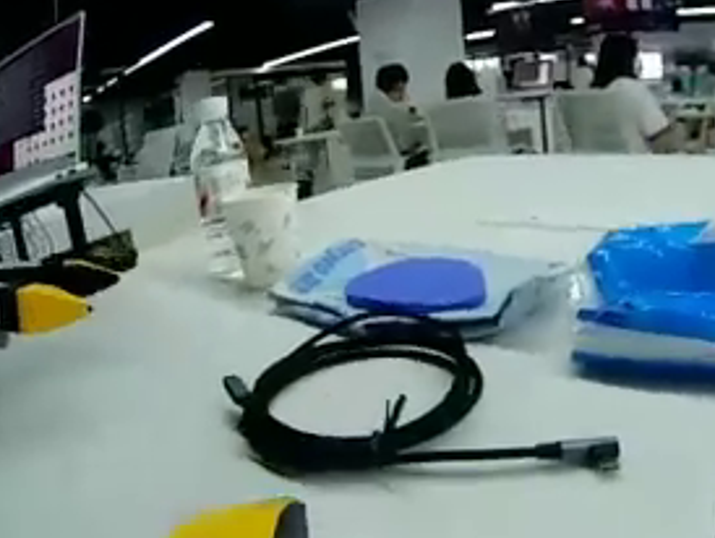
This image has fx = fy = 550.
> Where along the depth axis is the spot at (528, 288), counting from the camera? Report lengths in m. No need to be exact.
The camera is 0.33 metres from the spot at (528, 288).
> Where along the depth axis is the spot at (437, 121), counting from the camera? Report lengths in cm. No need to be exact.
340 centimetres or so.
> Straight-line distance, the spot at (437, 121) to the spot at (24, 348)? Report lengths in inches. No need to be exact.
Around 127 inches.
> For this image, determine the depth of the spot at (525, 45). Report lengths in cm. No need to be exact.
377 centimetres or so.
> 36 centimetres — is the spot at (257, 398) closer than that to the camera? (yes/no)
Yes.
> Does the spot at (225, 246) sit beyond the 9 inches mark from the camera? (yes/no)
Yes.
